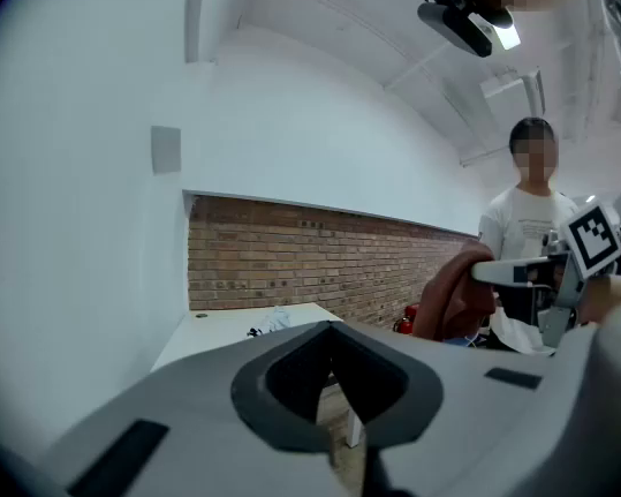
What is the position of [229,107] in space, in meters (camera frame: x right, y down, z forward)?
(-0.564, -0.919, 0.913)

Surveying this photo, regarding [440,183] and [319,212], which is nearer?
[319,212]

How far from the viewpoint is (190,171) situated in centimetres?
84.2

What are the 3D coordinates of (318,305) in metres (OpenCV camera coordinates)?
(0.056, 0.420, 1.273)

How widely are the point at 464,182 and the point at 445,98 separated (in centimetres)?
165.0

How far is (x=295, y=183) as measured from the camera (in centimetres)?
109.7

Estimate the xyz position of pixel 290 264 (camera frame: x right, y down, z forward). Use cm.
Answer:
(-13.7, 11.3, 122.1)

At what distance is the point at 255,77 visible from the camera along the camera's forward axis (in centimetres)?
97.2

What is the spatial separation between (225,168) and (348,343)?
1.109m

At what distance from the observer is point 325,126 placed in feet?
3.967

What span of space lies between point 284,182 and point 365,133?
3.329 ft

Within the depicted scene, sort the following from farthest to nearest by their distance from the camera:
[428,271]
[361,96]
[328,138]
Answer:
[428,271]
[361,96]
[328,138]

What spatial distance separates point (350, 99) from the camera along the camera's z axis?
1349 mm

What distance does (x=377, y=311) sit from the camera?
152.3cm

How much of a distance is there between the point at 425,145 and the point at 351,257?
2004mm

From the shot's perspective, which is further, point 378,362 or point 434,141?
point 434,141

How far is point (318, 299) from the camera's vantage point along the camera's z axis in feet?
4.239

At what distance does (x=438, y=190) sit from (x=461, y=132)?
1.607 meters

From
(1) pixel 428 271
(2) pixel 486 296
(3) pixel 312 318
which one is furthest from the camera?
(1) pixel 428 271

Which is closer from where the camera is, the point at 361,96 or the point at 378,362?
the point at 378,362

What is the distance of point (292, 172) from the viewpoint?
3.575ft

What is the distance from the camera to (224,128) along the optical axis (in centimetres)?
90.6

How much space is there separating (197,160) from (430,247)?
2501 mm
